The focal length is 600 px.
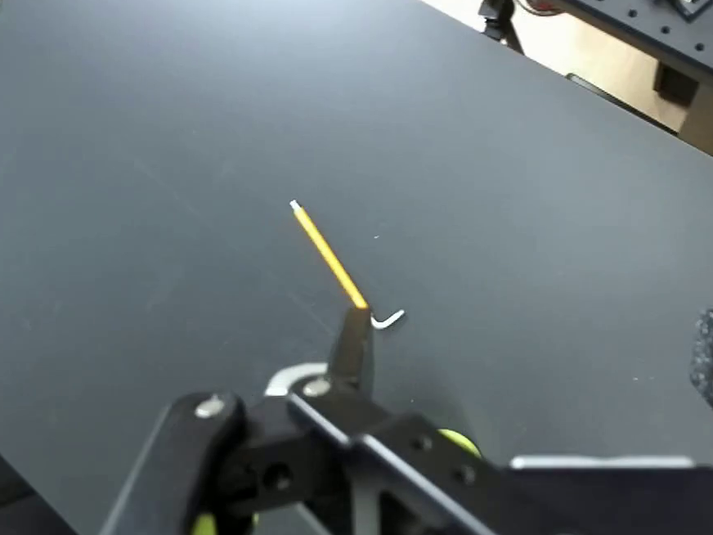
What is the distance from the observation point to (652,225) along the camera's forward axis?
0.480 meters

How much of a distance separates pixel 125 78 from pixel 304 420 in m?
0.686

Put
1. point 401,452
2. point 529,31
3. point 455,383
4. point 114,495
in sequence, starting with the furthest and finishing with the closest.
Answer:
point 529,31, point 114,495, point 455,383, point 401,452

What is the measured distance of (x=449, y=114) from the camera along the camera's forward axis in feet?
1.811

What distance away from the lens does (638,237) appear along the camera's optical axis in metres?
0.485

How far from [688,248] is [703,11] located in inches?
7.57

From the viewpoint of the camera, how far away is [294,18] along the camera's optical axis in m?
0.618

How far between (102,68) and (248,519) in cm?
71.1

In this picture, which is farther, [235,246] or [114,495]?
[114,495]

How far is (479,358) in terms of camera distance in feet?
1.779

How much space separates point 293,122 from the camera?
0.618 metres

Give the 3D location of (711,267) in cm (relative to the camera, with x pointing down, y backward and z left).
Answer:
(0.0, -46.2, -29.1)

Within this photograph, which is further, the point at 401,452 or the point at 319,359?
the point at 319,359

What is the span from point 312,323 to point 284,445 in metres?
0.498

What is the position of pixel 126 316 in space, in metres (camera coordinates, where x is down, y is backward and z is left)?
(0.054, -0.706, 0.254)

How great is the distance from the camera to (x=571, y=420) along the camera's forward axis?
1.670 ft

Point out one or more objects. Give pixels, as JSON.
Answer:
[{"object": "mug", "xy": [460, 440]}]

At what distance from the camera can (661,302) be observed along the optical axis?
47.8cm
